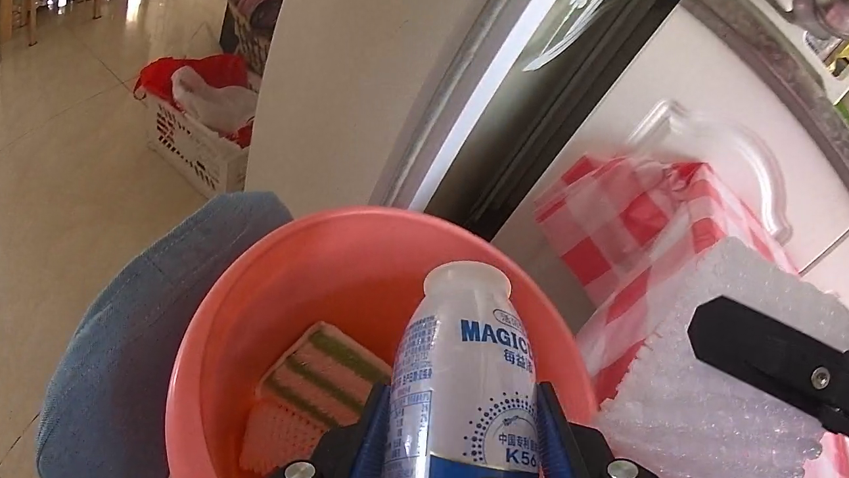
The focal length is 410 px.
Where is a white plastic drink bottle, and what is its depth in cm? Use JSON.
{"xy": [457, 436], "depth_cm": 8.8}
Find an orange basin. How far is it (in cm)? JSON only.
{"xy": [281, 290], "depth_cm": 20.9}
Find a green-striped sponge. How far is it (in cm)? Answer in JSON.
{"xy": [320, 376], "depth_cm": 28.8}
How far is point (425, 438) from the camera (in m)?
0.089
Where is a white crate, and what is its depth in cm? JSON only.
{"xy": [196, 134], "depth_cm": 64.7}
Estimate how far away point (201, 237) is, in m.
0.180
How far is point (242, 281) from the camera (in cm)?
15.5
